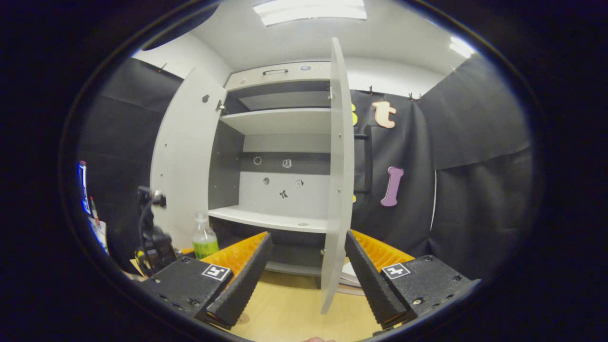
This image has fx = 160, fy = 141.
Q1. How far is the surface at 190,218 away from the surface at 373,135? No need to be exact.
A1. 113 centimetres or so.

Q2. The surface at 373,135 or the surface at 186,132: which one is farther away from the camera?
A2. The surface at 373,135, I'd say.

Q3. Estimate depth: the surface at 238,197. No need to be exact.
A3. Looks like 75 centimetres.

Q4. From this vantage point, how far off is the surface at 257,182? No need to be exact.
A4. I'd estimate 75 centimetres.

